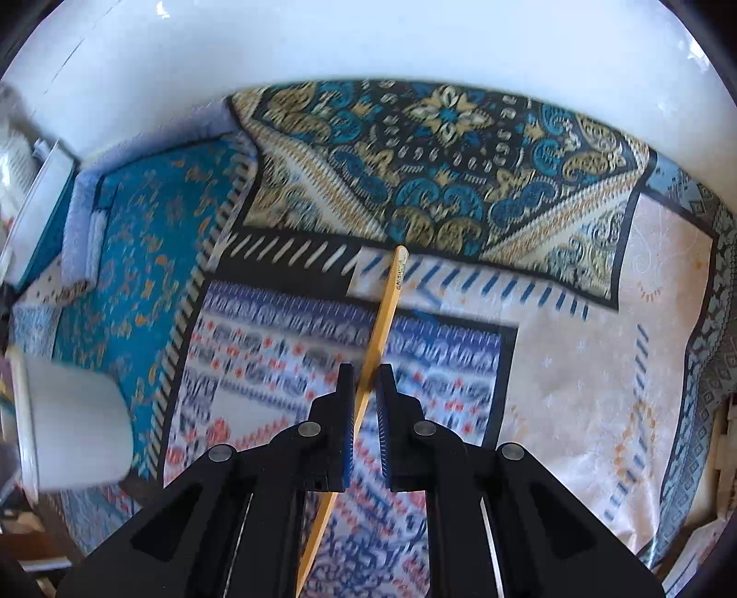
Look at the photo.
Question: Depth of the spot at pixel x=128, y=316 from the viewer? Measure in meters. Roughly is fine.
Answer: 0.16 m

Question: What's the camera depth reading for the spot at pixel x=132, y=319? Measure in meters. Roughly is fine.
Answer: 0.16 m

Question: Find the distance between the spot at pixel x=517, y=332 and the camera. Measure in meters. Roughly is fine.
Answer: 0.12 m

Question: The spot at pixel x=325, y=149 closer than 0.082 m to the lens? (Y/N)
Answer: N

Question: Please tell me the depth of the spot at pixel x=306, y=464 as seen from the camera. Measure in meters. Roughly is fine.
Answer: 0.07 m

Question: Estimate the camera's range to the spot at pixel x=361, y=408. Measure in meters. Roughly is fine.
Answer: 0.12 m

